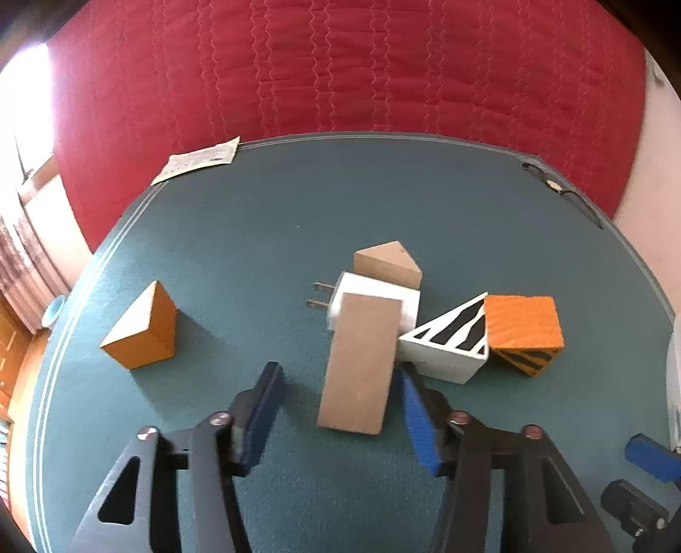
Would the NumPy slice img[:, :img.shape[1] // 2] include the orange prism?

yes

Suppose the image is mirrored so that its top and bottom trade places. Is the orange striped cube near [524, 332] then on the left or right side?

right

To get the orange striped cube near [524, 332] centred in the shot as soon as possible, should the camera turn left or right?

right

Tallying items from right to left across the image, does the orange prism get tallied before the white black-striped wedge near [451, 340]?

no

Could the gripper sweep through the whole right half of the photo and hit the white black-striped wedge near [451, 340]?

yes

